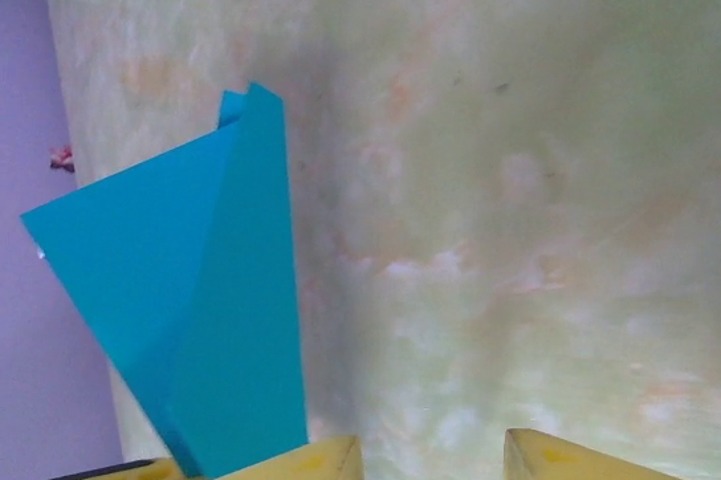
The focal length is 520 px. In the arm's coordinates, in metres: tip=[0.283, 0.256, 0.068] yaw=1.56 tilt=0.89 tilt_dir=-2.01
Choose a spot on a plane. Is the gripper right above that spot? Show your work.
Plane: at (207, 293)
Where the gripper would land: (596, 379)
Offset right in the picture ~ -0.087 m
Offset up in the picture ~ 0.020 m
Picture right, in the arm's axes = (cos(yaw), sin(yaw)) = (cos(1.56), sin(1.56)) = (0.011, 1.000)
Picture up, in the arm's axes = (-sin(yaw), cos(yaw)) = (-1.000, 0.011)
Move = offset right * picture right + offset up * picture up = -0.087 * (0.011, 1.000) + 0.020 * (-1.000, 0.011) = (-0.021, -0.087) m
New position = tip + move = (0.283, 0.256) + (-0.021, -0.087) = (0.262, 0.169) m
Length of the move = sqrt((-0.021)**2 + (-0.087)**2) = 0.089 m
Lined up (within 0.02 m)? 0.089 >= 0.02, so no
